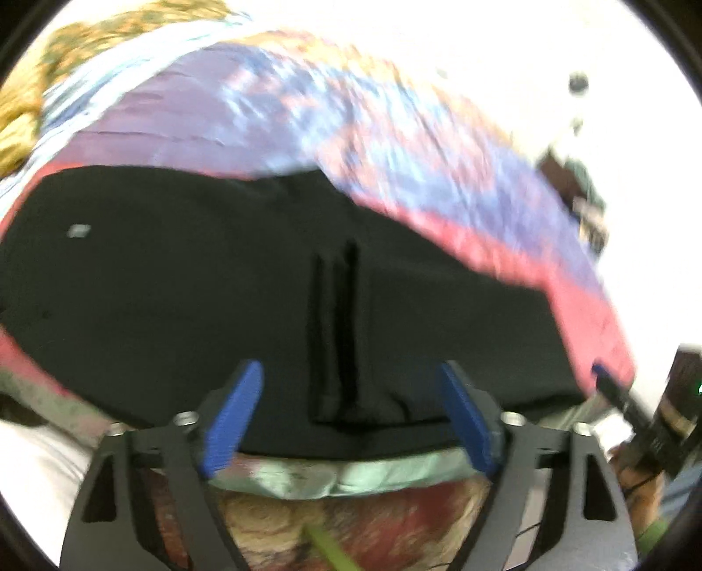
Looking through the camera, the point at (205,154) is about 25.3 centimeters away.
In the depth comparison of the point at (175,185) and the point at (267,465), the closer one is the point at (267,465).
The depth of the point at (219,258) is 18.2 centimeters.
